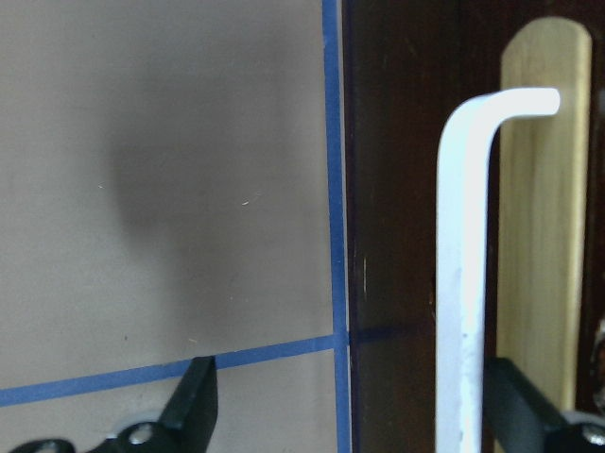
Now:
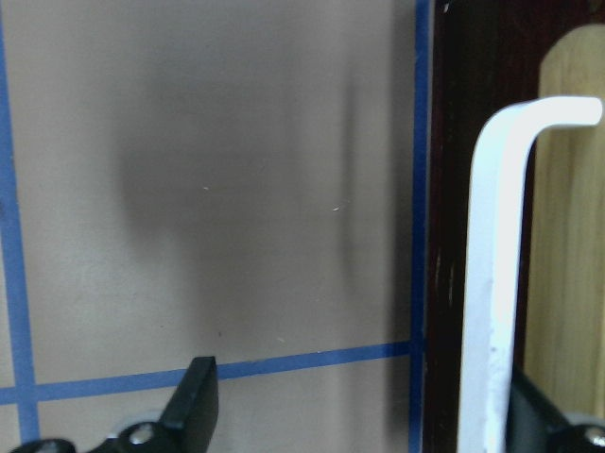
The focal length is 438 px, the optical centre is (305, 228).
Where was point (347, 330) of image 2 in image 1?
[265, 327]
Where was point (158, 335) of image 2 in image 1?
[56, 342]
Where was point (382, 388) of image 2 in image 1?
[306, 384]
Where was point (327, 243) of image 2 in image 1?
[238, 238]
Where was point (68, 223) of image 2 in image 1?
out of view
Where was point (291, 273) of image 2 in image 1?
[201, 271]
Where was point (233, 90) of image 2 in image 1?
[124, 80]
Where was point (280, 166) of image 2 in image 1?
[181, 160]
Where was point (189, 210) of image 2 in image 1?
[83, 210]
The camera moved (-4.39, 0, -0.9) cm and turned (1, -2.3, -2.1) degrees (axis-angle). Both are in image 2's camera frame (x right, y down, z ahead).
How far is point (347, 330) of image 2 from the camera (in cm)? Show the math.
Same point in image 1: (265, 327)
Lens distortion: small
Without the rotation = (265, 327) rotated by (-1, 2.3, 2.1) degrees = (279, 334)
Parallax in x = 279 − 347 = -68 px
Pixels from centre = 279 − 305 = -26 px
Depth = (focal length × move right − pixels from centre × move ahead) / parallax = (438 × (-4.39) − (-26) × (-0.9)) / (-68) = (-1922.82 − 23.4) / (-68) = -1946.22 / (-68) = 28.6 cm
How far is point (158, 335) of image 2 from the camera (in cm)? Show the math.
Same point in image 1: (56, 342)
Lens distortion: small
Without the rotation = (56, 342) rotated by (-1, 2.3, 2.1) degrees = (74, 339)
Parallax in x = 74 − 158 = -84 px
Pixels from centre = 74 − 305 = -231 px
Depth = (focal length × move right − pixels from centre × move ahead) / parallax = (438 × (-4.39) − (-231) × (-0.9)) / (-84) = (-1922.82 − 207.9) / (-84) = -2130.72 / (-84) = 25.4 cm
